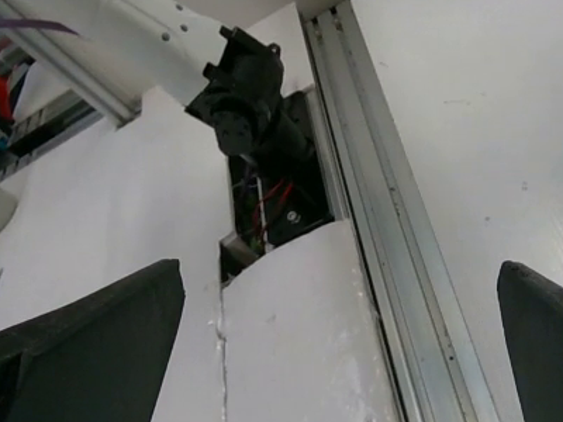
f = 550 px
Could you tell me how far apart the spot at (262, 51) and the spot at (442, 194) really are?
about 8.1 in
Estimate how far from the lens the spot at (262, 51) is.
about 19.6 in
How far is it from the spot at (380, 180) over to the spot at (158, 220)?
about 11.2 in
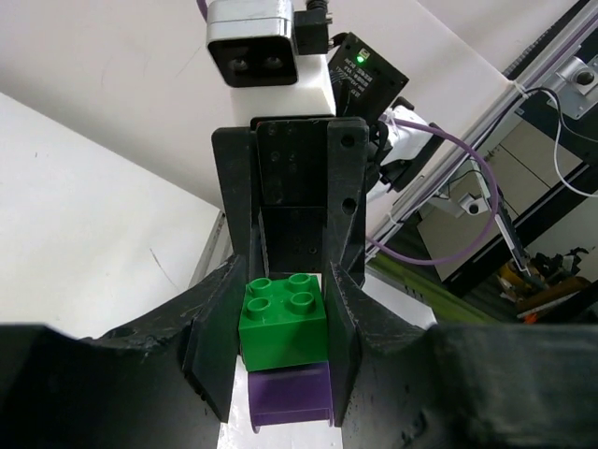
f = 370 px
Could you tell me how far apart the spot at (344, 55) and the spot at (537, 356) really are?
about 10.3 in
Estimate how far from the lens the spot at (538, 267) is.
about 168.6 in
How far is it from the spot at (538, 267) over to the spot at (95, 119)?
about 190.4 in
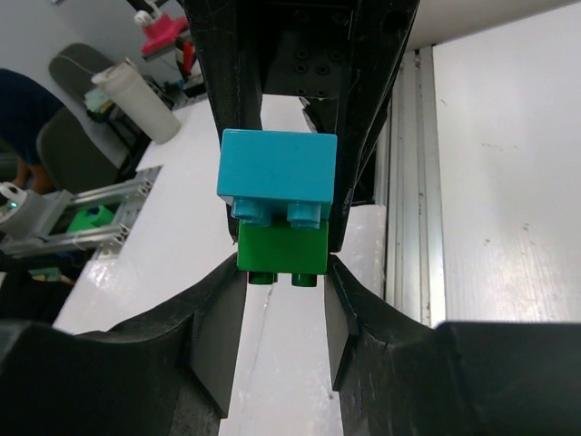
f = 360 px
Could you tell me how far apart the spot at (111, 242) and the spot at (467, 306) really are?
about 24.6 in
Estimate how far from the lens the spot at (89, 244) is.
about 28.2 in
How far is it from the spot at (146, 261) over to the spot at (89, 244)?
about 7.2 in
